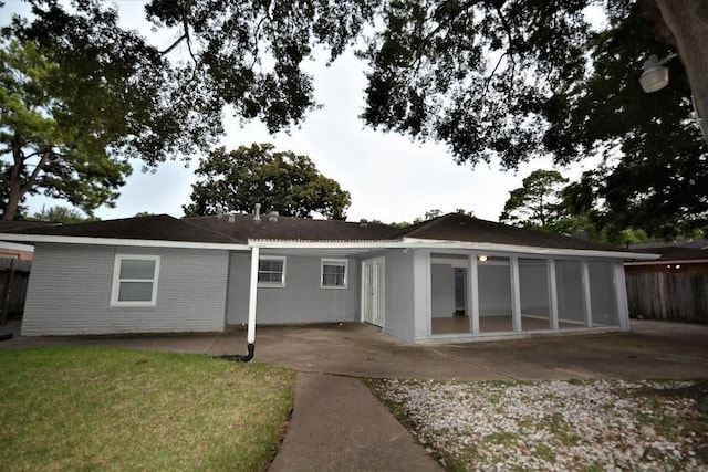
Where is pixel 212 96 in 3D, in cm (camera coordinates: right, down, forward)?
(-383, -379, 824)

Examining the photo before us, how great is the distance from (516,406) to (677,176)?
1041cm

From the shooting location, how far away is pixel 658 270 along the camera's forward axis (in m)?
15.3

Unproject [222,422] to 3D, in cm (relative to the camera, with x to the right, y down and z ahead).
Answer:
(-144, 205, 332)

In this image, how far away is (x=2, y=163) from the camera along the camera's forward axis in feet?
57.4

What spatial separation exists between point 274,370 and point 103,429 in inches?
99.7

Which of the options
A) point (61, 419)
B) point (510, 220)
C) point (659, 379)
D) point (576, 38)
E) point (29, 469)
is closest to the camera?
point (29, 469)

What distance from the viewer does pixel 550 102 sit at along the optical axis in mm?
8180

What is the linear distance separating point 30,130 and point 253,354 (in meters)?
20.0

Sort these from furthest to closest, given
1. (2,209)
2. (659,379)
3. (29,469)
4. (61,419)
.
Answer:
(2,209), (659,379), (61,419), (29,469)

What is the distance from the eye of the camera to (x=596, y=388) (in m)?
4.58

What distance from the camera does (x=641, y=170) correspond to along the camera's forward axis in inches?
376

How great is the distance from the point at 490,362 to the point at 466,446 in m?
3.66

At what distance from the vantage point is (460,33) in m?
7.80

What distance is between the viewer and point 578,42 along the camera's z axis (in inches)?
291

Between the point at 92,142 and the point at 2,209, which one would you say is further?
the point at 2,209

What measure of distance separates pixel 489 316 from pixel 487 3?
38.4ft

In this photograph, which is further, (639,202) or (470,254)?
(639,202)

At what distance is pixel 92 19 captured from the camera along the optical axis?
256 inches

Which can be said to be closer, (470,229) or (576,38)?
(576,38)

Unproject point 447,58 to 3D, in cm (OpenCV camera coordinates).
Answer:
(253, -482, 822)

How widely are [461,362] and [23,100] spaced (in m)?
24.5

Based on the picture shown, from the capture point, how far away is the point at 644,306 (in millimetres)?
13703
